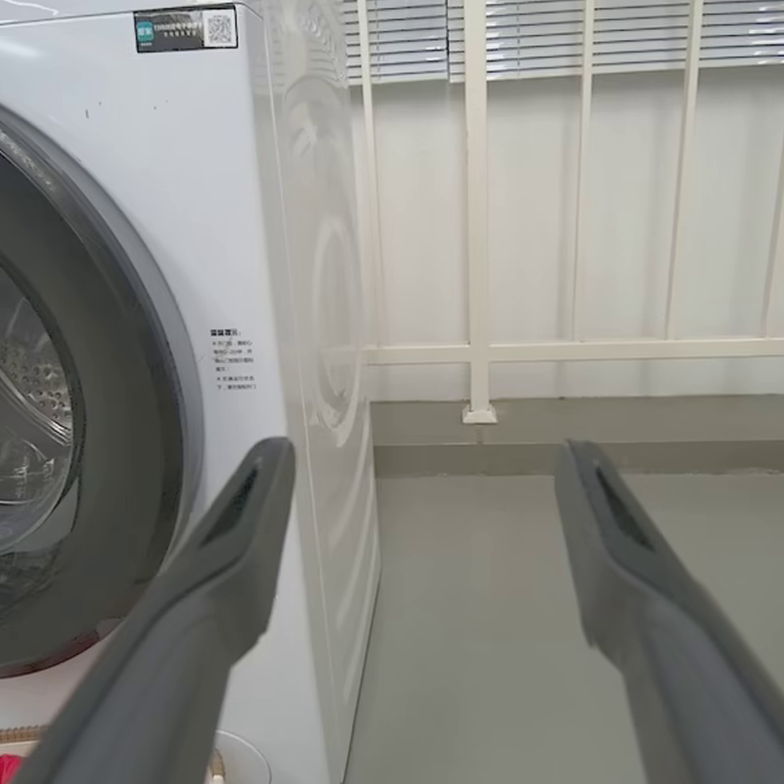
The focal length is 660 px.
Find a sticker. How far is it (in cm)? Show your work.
Position in the image: (180, 30)
Edge pixels: (135, 33), (237, 26)
Size in the image = sqrt((237 - 135)**2 + (33 - 26)**2) = 102 px
Real size ~ 6.8 cm
Distance from the camera = focal length * real size / size in the image = 660 * 6.8 / 102 = 44.0 cm
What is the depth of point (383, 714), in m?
0.74
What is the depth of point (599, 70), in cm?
121.7
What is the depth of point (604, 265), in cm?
134.0
